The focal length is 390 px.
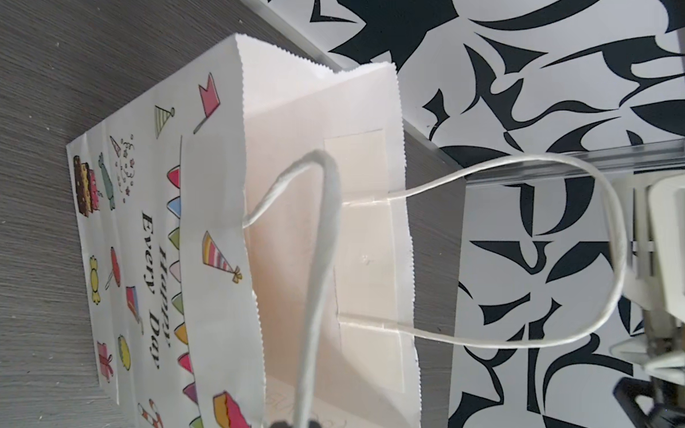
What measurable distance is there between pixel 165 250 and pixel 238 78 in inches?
3.64

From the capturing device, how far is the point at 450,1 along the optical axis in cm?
53.5

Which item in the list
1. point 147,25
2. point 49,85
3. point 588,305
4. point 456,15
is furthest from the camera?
point 588,305

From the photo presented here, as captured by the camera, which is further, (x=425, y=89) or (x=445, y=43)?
(x=425, y=89)

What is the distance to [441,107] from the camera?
77.1cm

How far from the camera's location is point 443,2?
535 mm

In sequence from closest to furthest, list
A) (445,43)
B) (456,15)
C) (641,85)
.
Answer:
1. (456,15)
2. (445,43)
3. (641,85)

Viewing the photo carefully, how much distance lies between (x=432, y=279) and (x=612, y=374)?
34.3 cm

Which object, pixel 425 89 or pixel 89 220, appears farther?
pixel 425 89

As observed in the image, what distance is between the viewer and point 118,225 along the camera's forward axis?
0.233 meters

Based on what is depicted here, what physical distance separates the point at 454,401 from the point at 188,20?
88.0cm

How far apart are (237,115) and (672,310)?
0.283 metres

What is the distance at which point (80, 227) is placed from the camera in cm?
31.3

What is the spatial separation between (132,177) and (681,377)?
14.08 inches

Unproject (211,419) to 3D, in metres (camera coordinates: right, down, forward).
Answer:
(-0.056, 0.082, 0.155)

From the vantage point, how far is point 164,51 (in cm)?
40.0

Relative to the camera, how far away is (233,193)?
0.442 feet

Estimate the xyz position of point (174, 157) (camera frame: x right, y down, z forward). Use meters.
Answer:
(-0.076, -0.024, 0.165)

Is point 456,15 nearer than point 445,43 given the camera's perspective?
Yes

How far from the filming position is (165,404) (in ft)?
0.635

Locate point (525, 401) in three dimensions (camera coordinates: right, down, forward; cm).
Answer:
(36.5, 36.0, 83.2)

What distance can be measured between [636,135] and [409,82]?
0.435 meters

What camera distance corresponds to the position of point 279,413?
0.683 ft
